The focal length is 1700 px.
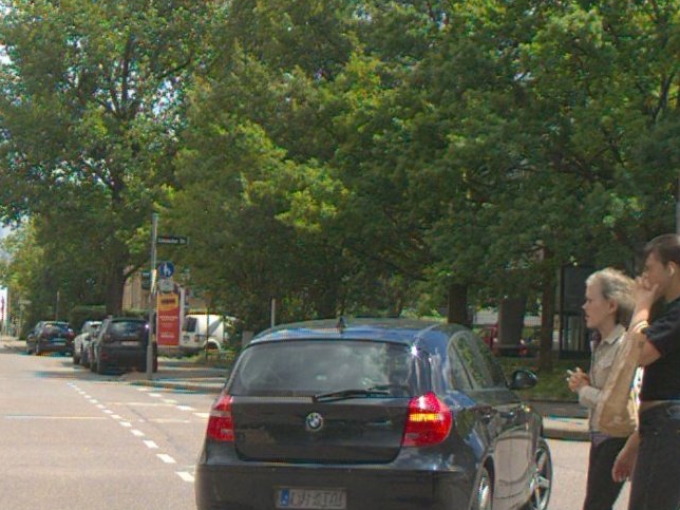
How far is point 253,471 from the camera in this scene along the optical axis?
9.56m

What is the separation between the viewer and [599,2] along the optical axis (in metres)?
37.8

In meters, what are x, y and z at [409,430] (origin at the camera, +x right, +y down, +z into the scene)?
(0.37, 0.91, 9.35)

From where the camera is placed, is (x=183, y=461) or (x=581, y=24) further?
(x=581, y=24)

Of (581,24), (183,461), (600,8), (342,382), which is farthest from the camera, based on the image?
(600,8)

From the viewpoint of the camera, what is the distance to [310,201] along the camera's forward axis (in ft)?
142

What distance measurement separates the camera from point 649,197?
34686 mm

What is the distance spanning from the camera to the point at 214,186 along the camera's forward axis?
49.9 m

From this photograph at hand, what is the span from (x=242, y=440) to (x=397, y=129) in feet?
116

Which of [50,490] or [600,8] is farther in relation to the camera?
[600,8]

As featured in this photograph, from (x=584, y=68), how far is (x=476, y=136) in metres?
6.74

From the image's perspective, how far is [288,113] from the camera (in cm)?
4702

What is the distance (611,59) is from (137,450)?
20.0 m

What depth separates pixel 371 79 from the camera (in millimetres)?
45453

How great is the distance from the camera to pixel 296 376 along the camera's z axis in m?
10.2

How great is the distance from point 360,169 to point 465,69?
7899 mm

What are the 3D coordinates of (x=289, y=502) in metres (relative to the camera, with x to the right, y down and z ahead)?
(-0.28, 1.32, 9.57)

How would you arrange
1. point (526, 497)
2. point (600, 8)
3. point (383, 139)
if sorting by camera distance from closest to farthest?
point (526, 497) → point (600, 8) → point (383, 139)

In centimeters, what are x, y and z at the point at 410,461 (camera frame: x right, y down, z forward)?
(38, 109, 951)

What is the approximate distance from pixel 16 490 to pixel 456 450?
544 cm

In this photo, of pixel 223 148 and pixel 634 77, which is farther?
pixel 223 148

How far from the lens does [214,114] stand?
170ft

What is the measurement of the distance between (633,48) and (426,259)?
9.15 meters
